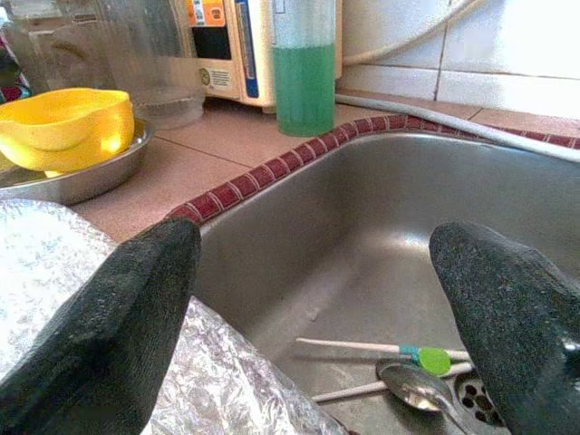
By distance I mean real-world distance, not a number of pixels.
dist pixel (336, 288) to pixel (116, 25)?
365 mm

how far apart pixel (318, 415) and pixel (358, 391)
229 mm

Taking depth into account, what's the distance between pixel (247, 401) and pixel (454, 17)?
441 mm

